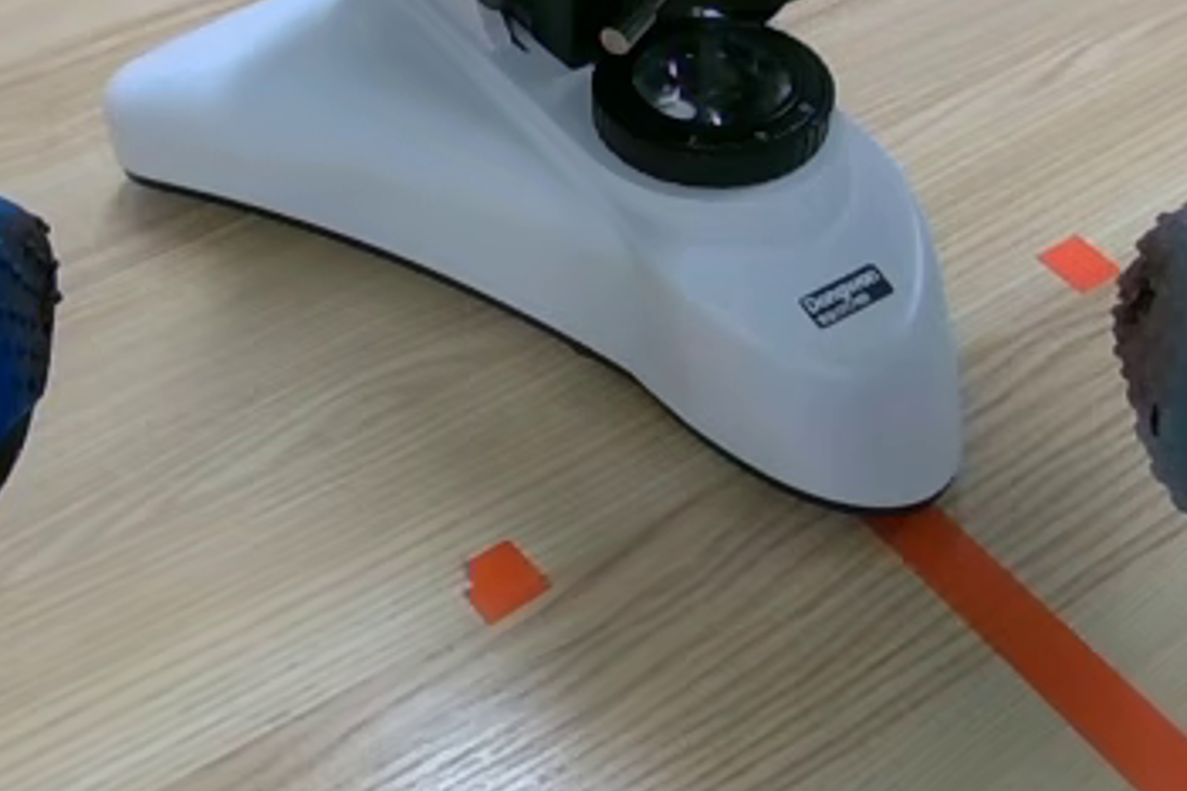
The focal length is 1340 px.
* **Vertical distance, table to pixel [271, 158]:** 3.9 cm
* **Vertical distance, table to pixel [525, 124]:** 6.9 cm
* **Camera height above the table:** 29.6 cm
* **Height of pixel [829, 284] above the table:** 5.7 cm
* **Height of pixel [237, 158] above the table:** 3.5 cm
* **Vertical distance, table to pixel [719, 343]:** 5.0 cm
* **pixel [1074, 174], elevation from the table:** 0.0 cm
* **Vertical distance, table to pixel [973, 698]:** 0.0 cm
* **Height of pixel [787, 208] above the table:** 6.8 cm
